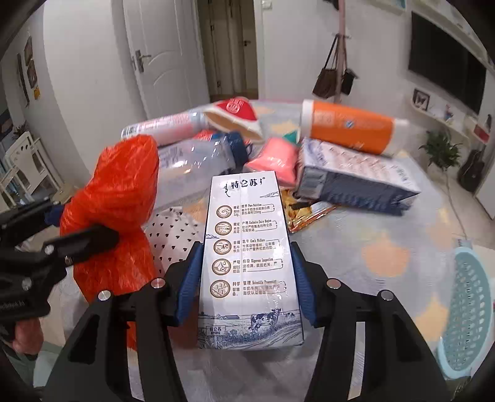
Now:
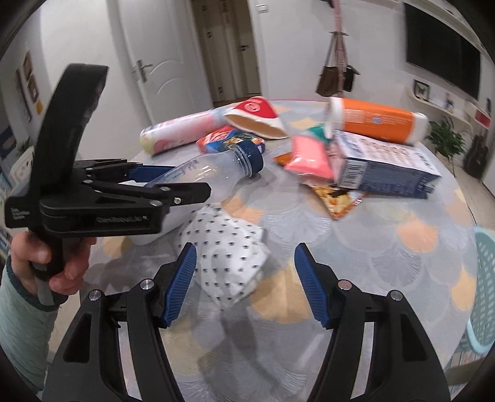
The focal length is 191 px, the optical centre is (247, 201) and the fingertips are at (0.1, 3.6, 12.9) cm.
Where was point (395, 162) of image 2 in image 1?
[365, 174]
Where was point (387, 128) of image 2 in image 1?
[362, 136]
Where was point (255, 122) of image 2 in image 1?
[232, 123]
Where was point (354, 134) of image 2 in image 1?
[323, 141]
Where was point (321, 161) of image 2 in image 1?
[287, 168]
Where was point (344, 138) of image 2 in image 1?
[310, 145]
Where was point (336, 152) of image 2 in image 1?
[301, 160]
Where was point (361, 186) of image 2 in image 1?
[323, 198]
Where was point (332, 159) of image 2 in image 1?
[298, 167]
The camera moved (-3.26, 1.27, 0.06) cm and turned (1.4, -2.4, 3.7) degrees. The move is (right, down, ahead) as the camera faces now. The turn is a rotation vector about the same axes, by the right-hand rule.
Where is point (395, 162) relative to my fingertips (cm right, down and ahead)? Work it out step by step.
In image 1: (365, 174)
Lens distortion: too large to triangulate
Depth by eye ~ 14.3 cm
Right of the camera ~ 14.6 cm
Down from the camera ~ -3.8 cm
Offset = (right, down, depth) - fingertips = (14.6, -3.8, 14.3) - (0.1, 3.6, 12.9) = (14.5, -7.4, 1.4) cm
Between the fingers? no
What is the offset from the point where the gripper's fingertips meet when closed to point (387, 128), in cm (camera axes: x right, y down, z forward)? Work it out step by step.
In image 1: (362, 136)
Lens distortion: too large to triangulate
Depth by eye ~ 15.9 cm
Right of the camera ~ 15.7 cm
Down from the camera ~ -8.1 cm
Offset = (right, down, depth) - fingertips = (15.7, -8.1, 15.9) - (0.1, 3.6, 12.9) = (15.6, -11.7, 3.0) cm
Between the fingers? no
